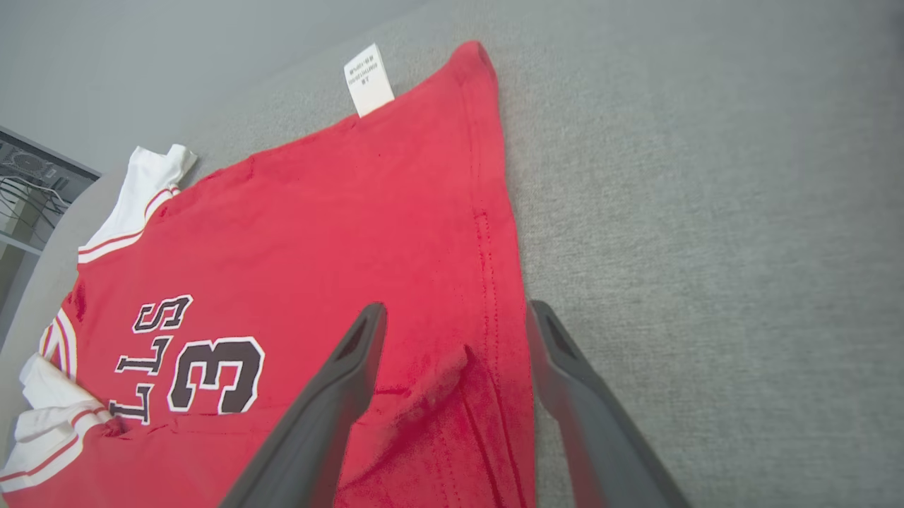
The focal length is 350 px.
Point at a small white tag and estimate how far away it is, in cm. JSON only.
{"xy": [365, 71], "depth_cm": 20.1}
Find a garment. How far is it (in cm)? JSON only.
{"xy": [234, 269], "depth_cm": 21.8}
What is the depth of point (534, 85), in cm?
17.7
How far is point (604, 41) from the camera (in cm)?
17.1
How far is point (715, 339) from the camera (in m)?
0.107
